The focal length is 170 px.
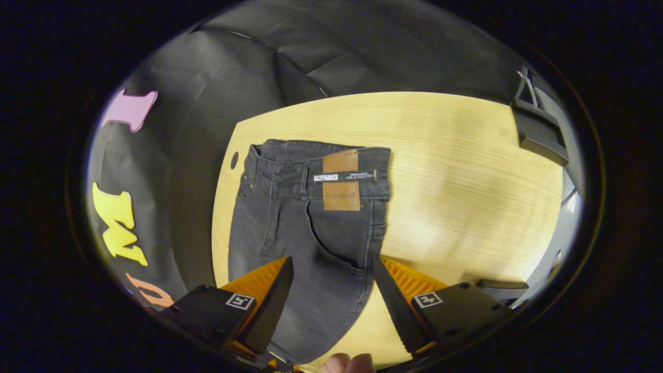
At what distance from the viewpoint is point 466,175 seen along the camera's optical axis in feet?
0.358

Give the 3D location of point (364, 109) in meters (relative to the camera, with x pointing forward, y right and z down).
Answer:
(0.176, 0.039, -0.112)

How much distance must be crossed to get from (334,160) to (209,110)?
52.2 centimetres

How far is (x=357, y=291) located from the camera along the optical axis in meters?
0.144

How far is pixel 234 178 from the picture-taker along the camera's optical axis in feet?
1.255

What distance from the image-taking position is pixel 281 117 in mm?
285

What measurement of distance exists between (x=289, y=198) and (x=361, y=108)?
0.527 ft

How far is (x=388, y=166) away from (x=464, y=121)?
3.88 inches

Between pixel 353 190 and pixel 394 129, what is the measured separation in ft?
0.280

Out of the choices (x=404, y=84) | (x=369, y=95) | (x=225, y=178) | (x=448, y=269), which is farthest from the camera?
(x=404, y=84)

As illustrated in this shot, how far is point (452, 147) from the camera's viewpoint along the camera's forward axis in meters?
0.117

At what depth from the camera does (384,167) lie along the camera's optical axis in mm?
149

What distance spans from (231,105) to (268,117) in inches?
10.37

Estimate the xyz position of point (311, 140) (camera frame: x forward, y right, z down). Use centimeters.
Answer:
(22.2, -2.9, -8.0)

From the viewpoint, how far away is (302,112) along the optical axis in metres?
0.247

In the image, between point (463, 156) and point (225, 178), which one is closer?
point (463, 156)

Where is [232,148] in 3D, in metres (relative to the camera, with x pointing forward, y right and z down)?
(0.433, -0.311, -0.150)

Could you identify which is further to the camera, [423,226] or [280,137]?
[280,137]

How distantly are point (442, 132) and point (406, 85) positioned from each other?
74.8 centimetres

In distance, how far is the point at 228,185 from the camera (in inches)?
16.07

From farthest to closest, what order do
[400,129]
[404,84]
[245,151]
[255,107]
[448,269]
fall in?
[404,84]
[255,107]
[245,151]
[400,129]
[448,269]

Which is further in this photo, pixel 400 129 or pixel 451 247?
pixel 400 129

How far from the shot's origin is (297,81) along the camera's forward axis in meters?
0.545
